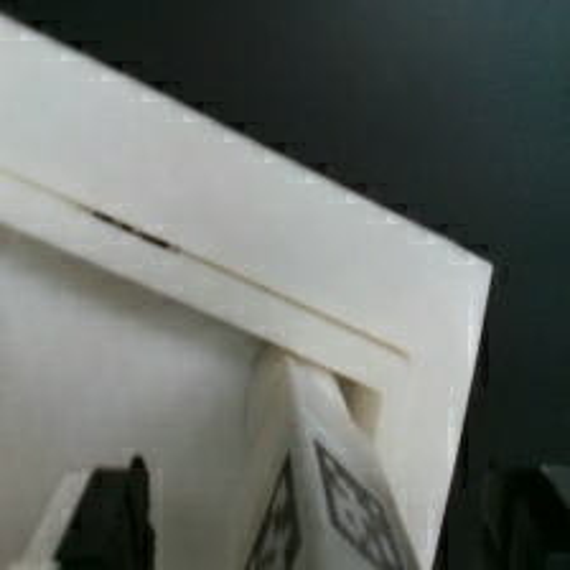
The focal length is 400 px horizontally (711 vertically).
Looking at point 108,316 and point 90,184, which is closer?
point 90,184

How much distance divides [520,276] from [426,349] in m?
0.058

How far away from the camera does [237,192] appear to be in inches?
4.02

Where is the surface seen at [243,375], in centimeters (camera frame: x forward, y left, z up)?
(13.4, 1.5, -1.8)

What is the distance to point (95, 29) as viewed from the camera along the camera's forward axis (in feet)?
0.396

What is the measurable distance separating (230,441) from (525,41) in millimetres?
126

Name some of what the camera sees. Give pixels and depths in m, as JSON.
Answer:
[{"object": "leg", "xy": [337, 489], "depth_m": 0.080}]

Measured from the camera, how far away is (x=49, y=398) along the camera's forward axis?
5.02 inches

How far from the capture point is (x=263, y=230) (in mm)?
104

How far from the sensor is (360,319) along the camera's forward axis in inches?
4.35

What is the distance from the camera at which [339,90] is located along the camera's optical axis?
0.132 meters

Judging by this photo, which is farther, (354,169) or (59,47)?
(354,169)

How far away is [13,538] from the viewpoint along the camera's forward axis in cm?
13.1

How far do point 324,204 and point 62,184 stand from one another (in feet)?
0.212

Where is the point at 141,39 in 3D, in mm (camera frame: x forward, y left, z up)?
(123, 45, 41)

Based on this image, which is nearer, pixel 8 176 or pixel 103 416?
pixel 8 176

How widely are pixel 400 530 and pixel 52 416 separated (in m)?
0.107

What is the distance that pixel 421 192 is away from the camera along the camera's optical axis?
0.456 ft
